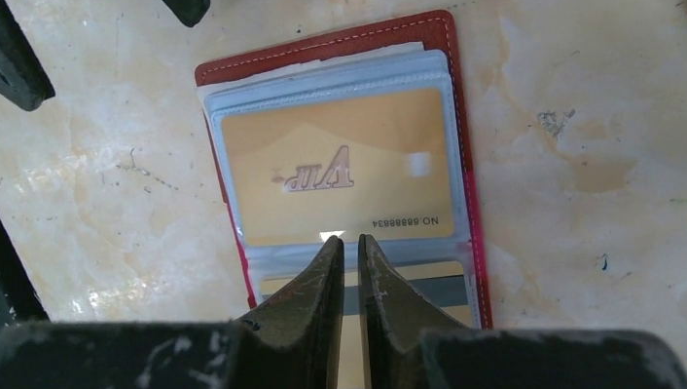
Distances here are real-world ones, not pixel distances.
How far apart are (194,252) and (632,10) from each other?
0.649 ft

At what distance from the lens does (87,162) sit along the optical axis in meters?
0.201

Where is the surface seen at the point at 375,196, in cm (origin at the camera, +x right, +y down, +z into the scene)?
(1.2, 0.1, 15.7)

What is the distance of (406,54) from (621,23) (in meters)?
0.071

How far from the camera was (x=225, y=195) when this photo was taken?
0.187 meters

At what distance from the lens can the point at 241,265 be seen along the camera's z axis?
194 mm

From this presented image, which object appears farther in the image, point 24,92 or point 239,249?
point 239,249

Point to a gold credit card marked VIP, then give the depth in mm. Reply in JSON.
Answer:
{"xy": [338, 168], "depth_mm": 158}

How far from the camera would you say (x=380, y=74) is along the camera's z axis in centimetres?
14.6

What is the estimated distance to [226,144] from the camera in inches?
6.64

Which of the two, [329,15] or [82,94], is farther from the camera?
[82,94]

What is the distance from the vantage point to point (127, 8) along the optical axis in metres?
0.176

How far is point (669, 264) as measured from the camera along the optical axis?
5.82 inches

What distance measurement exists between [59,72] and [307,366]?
194mm

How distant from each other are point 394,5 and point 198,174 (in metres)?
0.108

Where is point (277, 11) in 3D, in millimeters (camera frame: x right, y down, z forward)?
(-25, -70, 160)

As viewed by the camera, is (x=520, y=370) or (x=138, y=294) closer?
(x=520, y=370)

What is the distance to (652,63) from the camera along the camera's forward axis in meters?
0.133
